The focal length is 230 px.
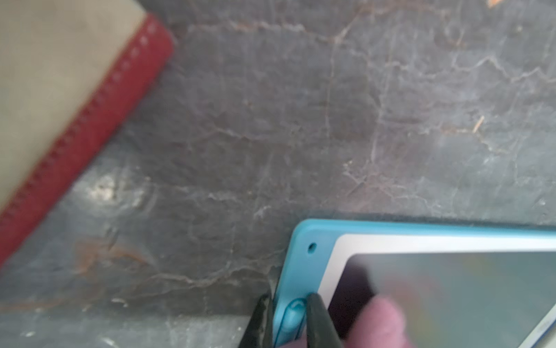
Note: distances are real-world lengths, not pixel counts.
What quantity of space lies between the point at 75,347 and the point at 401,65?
0.441ft

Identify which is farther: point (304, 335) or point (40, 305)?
point (304, 335)

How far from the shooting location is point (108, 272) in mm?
71

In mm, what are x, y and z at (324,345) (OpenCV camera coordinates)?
(14, 47, 66)

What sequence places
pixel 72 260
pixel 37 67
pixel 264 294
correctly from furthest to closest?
1. pixel 264 294
2. pixel 72 260
3. pixel 37 67

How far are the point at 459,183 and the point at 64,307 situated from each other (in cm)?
14.9

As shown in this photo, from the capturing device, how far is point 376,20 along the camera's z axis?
0.206 ft

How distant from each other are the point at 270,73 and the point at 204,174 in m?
0.032

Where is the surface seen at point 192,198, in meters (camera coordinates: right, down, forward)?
(-0.025, 0.007, 0.069)

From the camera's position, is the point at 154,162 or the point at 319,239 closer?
the point at 154,162

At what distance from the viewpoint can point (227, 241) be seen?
0.256 feet

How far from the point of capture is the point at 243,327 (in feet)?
0.317

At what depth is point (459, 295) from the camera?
0.129 m

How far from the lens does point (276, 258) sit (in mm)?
87

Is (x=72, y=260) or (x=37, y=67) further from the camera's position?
(x=72, y=260)

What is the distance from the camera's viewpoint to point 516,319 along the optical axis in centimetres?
16.9

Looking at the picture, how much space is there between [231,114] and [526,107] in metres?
0.116

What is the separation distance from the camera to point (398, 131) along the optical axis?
0.079 metres

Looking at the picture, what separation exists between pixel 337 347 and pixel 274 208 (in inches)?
1.67

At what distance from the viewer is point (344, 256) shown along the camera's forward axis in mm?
89

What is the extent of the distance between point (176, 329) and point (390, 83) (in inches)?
4.33

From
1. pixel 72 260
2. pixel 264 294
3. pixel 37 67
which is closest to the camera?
pixel 37 67

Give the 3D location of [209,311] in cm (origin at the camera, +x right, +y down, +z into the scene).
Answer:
(-2.6, 4.9, 8.8)
